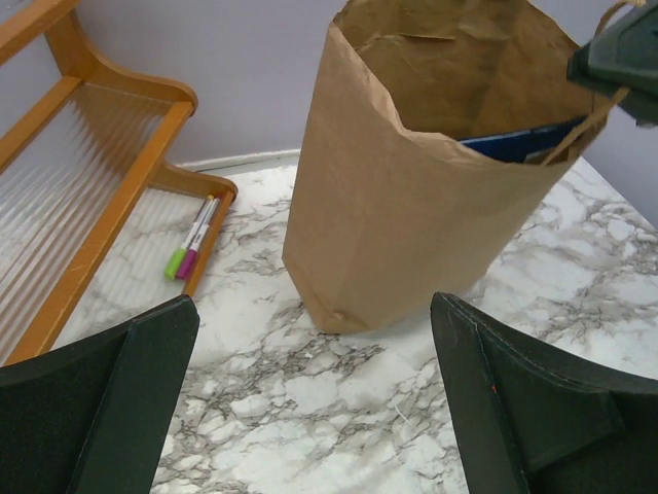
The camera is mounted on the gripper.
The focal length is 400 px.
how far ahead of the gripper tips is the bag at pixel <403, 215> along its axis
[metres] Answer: 0.12 meters
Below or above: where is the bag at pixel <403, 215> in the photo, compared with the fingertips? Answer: above
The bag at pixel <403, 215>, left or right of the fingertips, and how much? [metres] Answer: 0.06 meters to the right
